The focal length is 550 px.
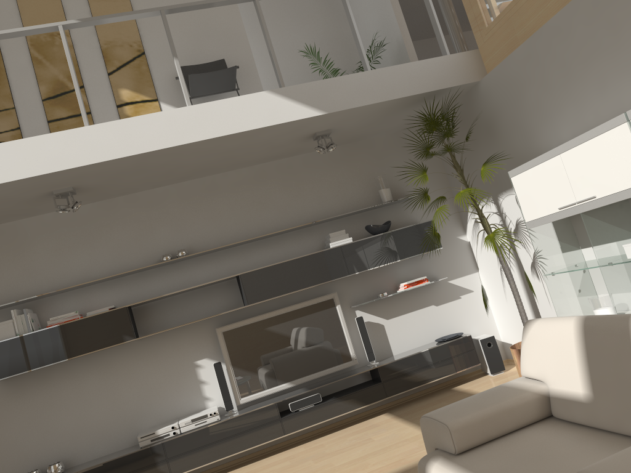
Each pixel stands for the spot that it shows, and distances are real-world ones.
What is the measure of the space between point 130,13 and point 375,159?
275 cm

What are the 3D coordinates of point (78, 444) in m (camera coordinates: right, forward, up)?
(-2.07, 4.77, -1.81)

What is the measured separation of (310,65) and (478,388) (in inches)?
174

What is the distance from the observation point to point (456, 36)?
17.2 feet

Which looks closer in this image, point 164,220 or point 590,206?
point 590,206

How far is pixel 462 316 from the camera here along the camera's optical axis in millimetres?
5744

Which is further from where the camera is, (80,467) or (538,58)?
(80,467)

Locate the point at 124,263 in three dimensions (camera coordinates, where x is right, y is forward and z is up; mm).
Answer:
(-1787, 5104, -250)

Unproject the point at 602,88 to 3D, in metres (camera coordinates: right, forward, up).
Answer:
(1.95, 3.72, 1.01)

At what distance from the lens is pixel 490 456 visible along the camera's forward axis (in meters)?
2.27

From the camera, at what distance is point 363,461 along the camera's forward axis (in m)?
4.02

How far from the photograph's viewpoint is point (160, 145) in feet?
14.0

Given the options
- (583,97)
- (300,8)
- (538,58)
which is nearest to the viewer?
(583,97)

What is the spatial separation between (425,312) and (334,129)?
2.10 meters

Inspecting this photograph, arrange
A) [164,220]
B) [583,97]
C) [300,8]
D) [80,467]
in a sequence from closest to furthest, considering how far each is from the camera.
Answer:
[583,97], [80,467], [164,220], [300,8]

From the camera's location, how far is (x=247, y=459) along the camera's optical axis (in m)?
5.03

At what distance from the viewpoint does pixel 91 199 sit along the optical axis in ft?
16.4

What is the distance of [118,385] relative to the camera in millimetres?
4917

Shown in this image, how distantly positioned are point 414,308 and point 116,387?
2.97 metres

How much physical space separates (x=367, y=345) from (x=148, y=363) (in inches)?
81.5

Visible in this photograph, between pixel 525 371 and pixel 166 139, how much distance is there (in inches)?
121

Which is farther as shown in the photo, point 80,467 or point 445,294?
point 445,294

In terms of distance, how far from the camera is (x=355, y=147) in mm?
5806
